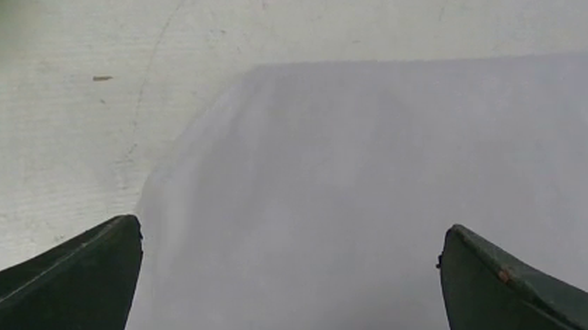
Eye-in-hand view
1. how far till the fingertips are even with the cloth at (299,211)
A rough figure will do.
137 mm.
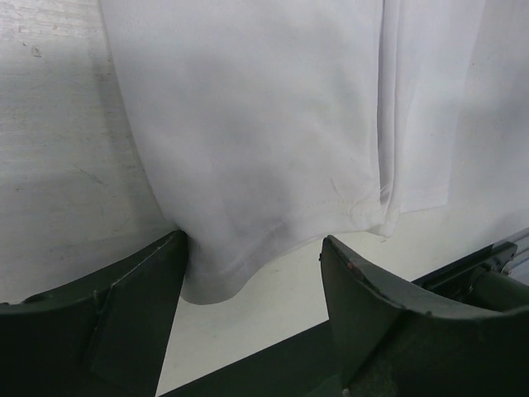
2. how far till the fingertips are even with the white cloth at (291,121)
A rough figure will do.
52 mm.
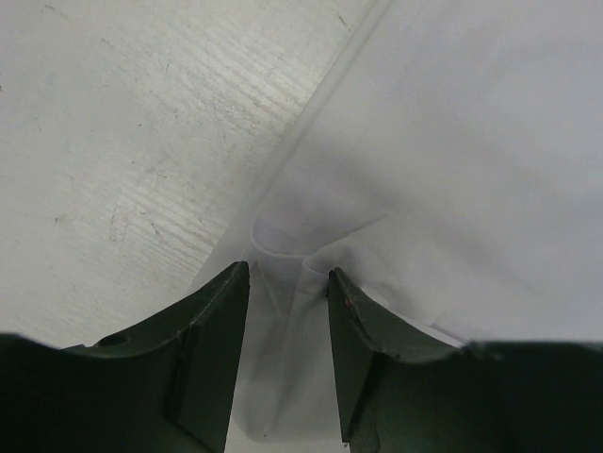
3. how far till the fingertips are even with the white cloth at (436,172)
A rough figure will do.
35 mm.
